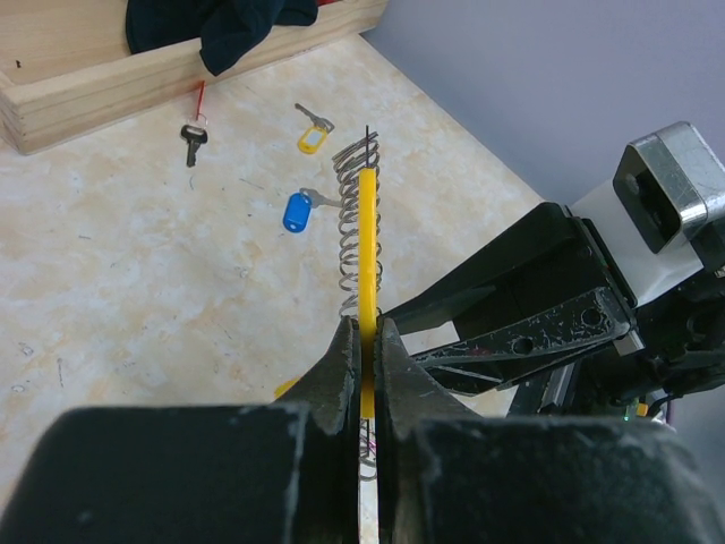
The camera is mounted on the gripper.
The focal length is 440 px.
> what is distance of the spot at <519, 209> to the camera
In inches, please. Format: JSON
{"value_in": 24.5}
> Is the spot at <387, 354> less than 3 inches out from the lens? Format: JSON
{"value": false}
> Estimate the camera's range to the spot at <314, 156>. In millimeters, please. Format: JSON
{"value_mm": 487}
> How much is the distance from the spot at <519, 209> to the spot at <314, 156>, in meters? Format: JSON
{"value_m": 0.306}
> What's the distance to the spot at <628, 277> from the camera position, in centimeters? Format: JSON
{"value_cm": 20.1}
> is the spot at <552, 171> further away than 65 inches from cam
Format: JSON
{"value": false}
